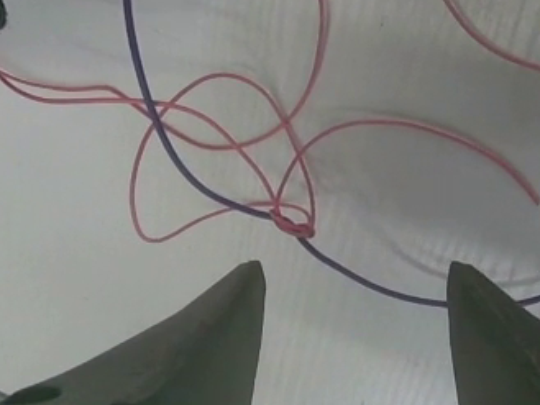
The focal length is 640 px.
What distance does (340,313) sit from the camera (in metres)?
0.21

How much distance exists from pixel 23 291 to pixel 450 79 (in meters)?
0.19

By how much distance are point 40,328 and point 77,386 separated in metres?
0.21

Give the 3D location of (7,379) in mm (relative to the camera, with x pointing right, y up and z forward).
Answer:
(-113, -77, 295)

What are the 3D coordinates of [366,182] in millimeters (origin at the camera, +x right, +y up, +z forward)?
(31, 7, 194)

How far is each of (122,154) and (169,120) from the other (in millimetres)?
24

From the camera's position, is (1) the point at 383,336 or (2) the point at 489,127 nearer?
(2) the point at 489,127

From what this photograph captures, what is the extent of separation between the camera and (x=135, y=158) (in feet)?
0.75

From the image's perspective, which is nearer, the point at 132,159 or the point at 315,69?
the point at 315,69

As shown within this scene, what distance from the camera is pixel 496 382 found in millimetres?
95

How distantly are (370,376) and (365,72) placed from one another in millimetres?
101

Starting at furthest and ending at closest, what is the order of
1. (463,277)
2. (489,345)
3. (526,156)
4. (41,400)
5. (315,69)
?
(315,69) → (526,156) → (463,277) → (489,345) → (41,400)

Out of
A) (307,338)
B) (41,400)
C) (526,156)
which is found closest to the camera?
(41,400)

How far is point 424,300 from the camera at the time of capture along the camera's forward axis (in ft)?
0.64

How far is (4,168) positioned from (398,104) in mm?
157

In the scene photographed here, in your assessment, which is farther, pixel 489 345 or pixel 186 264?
pixel 186 264

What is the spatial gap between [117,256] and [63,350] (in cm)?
5.6

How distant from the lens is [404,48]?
179 millimetres

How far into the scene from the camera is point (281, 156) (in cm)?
20.5

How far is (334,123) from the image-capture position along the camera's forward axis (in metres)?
0.19

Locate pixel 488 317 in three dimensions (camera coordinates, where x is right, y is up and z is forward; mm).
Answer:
(37, -19, 104)

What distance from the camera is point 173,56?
212mm

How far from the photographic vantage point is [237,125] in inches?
8.22
